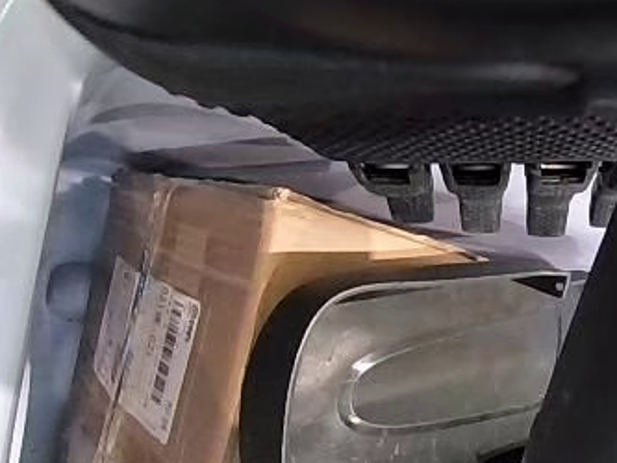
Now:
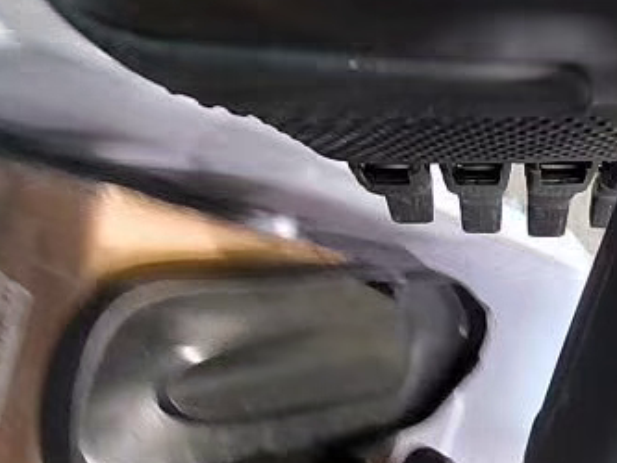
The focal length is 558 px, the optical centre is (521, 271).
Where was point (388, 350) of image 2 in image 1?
[542, 356]
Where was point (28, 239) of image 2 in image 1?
[197, 250]
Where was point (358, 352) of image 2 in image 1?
[514, 358]
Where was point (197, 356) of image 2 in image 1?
[369, 362]
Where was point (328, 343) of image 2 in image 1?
[487, 348]
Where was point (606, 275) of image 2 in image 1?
on the gripper
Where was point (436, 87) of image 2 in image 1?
on the gripper
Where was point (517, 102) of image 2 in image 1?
on the gripper
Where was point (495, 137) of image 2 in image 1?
on the gripper
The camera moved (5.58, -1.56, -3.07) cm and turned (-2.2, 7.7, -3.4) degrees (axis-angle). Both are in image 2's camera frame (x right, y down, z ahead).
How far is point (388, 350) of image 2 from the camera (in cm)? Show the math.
Same point in image 1: (542, 356)
Lens distortion: small
Corrected for the turn = (542, 356) rotated by (2.2, -7.7, 3.4) degrees = (462, 333)
Parallax in x = 462 − 388 = 74 px
Pixels from centre = 462 − 521 = -59 px
Depth = (focal length × move right − pixels from centre × move ahead) / parallax = (558 × 5.58 − (-59) × (-3.07)) / 74 = (3113.64 − 181.13) / 74 = 2932.51 / 74 = 39.6 cm
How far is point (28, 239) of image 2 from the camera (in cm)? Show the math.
Same point in image 1: (197, 250)
Lens distortion: small
Corrected for the turn = (197, 250) rotated by (2.2, -7.7, 3.4) degrees = (89, 202)
Parallax in x = 89 − 28 = 61 px
Pixels from centre = 89 − 521 = -432 px
Depth = (focal length × move right − pixels from centre × move ahead) / parallax = (558 × 5.58 − (-432) × (-3.07)) / 61 = (3113.64 − 1326.24) / 61 = 1787.4 / 61 = 29.3 cm
